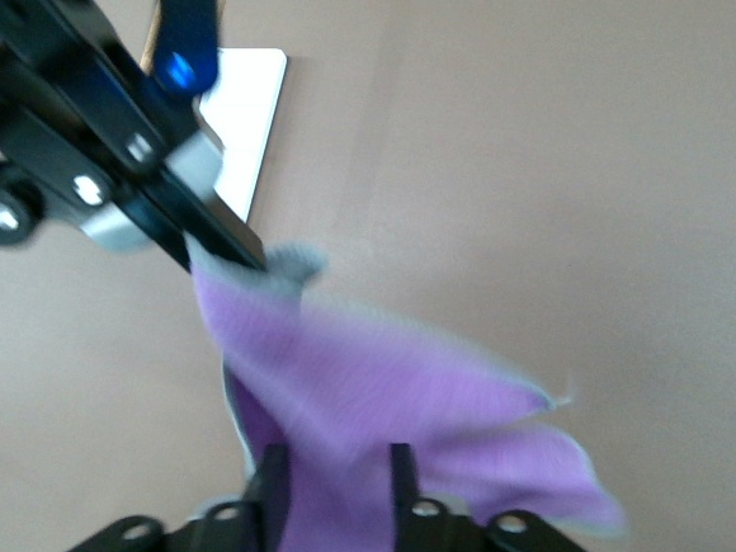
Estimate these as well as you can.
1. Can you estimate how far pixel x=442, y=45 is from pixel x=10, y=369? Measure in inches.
27.4 in
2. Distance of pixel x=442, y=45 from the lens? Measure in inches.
20.6 in
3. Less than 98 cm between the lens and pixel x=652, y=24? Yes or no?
Yes
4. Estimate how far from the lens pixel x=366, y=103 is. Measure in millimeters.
544 mm
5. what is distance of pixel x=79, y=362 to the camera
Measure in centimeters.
62.4 cm
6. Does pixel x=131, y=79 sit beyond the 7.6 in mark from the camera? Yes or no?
No
